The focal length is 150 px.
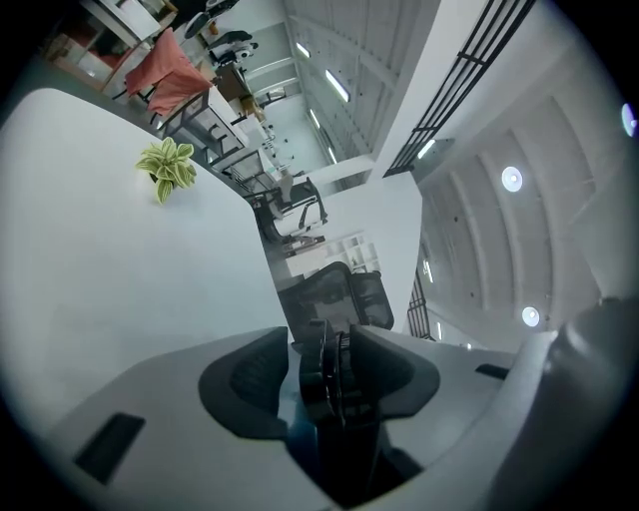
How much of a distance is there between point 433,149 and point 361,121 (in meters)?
3.669

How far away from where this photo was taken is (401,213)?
11.248 feet

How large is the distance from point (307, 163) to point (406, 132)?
474.1 centimetres

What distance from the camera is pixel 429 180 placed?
4732mm

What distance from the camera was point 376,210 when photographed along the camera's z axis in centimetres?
347.7

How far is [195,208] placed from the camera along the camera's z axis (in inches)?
9.54

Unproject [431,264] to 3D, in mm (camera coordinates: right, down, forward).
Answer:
(6017, 729, 6808)

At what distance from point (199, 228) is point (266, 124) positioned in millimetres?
7924

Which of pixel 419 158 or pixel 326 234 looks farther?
pixel 419 158

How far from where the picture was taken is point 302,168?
19.273 ft

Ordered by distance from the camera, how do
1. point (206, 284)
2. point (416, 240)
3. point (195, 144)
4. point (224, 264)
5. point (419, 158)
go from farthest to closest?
point (419, 158) → point (416, 240) → point (195, 144) → point (224, 264) → point (206, 284)

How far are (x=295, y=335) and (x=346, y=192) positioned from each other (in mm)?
3555

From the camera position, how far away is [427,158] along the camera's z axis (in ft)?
14.169

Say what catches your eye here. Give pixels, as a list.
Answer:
- thin black side handle (328, 384)

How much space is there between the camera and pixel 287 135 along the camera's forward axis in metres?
5.633

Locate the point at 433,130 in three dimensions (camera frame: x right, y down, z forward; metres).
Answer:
(2.282, -2.363, 2.031)

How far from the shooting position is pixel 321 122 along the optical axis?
504.6 cm

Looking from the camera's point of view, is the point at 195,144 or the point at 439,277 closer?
the point at 195,144
